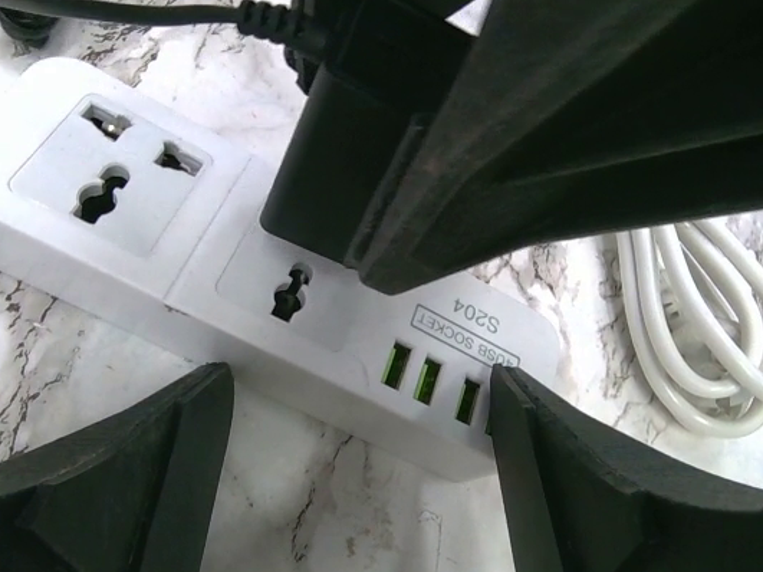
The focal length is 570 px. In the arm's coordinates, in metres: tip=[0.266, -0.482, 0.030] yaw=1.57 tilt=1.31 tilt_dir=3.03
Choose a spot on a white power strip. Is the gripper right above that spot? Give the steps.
White power strip: at (88, 191)
Going straight down, the gripper lands at: (357, 381)
Gap right in the picture ≈ -0.071 m
Gap up in the picture ≈ 0.036 m
Picture right, in the arm's axes = (cos(yaw), sin(yaw)) = (cos(1.57), sin(1.57)) = (0.001, 1.000)
Picture up, in the arm's axes = (-sin(yaw), cos(yaw)) = (-1.000, 0.001)
Move = gap right × picture right + gap up × picture up = -0.071 × (0.001, 1.000) + 0.036 × (-1.000, 0.001) = (-0.036, -0.071) m
Target = tip + move = (0.266, -0.482) + (-0.036, -0.071) = (0.230, -0.553) m
Distance to move = √((-0.036)² + (-0.071)²) = 0.080 m
Lined up (within 0.02 m)? 0.080 ≥ 0.02, so no
